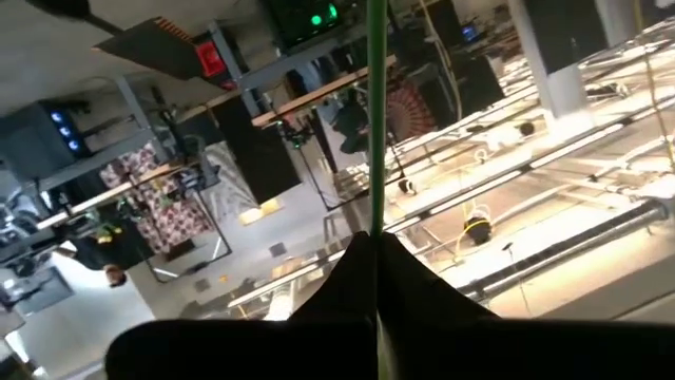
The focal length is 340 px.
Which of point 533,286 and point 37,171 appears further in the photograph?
point 533,286

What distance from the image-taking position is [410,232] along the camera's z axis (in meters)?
3.882

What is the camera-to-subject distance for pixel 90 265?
3287mm

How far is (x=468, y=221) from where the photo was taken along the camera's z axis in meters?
3.789

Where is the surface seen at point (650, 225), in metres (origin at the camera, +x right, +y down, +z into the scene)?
(3.061, 0.326, 3.349)

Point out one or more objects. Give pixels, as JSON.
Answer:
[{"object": "thin green stem", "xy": [377, 127]}]

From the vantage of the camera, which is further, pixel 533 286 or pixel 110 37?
pixel 533 286

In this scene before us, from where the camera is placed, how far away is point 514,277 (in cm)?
347.3

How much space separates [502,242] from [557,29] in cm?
217.8

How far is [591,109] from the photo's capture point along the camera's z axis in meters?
3.632

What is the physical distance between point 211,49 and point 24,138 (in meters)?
1.541

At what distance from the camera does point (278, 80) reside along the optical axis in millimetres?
2766

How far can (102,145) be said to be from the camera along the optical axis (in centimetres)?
290.2

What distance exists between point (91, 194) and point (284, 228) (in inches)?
72.58

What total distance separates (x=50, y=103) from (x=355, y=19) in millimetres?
2435

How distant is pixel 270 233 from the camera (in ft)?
12.740

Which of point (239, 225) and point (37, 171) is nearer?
point (37, 171)

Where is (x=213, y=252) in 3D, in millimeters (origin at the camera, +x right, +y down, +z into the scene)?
(-1450, 680, 3839)
